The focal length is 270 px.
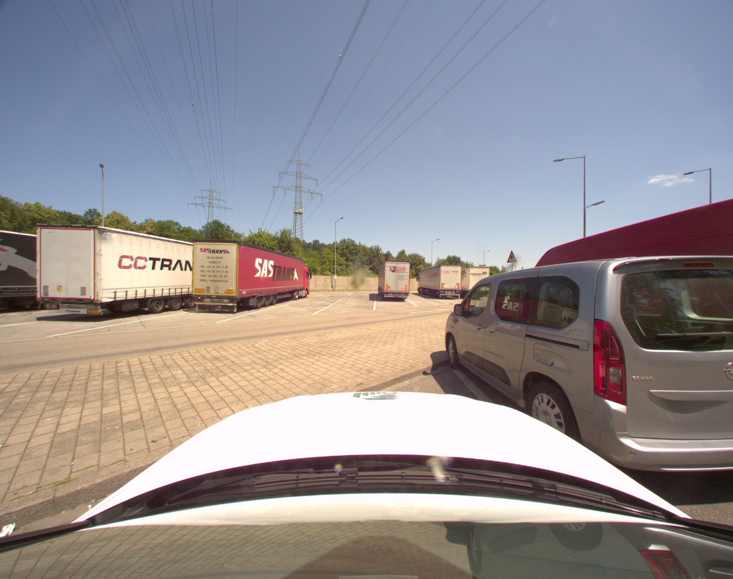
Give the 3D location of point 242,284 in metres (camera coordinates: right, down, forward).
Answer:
(-7.33, -0.17, 15.60)

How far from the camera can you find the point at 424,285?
41796mm

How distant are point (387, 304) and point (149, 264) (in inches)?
632

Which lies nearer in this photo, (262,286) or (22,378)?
(22,378)

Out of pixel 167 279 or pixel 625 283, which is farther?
pixel 167 279

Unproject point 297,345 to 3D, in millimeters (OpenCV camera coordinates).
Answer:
(-1793, 1367, 6611)

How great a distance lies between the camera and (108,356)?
5.98 meters

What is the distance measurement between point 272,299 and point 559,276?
1986 centimetres

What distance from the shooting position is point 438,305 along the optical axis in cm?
2324

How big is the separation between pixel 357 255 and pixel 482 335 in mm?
55123

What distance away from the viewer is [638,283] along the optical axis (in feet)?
7.43

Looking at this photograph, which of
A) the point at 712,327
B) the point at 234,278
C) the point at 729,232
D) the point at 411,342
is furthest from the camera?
the point at 234,278

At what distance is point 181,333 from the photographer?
9339 millimetres

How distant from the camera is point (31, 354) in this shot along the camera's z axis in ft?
20.8

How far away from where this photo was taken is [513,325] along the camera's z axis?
3.09 metres

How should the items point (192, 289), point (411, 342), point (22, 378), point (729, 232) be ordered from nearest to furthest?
point (729, 232), point (22, 378), point (411, 342), point (192, 289)

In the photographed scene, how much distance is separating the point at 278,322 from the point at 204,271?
20.8 feet

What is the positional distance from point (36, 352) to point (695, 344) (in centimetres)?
1137

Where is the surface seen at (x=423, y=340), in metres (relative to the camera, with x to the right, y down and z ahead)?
(1.39, 1.39, 7.39)

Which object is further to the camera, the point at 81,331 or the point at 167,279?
the point at 167,279

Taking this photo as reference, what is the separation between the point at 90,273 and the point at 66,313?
219 centimetres

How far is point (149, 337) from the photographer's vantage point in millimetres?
8533

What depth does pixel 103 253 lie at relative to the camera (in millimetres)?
11625
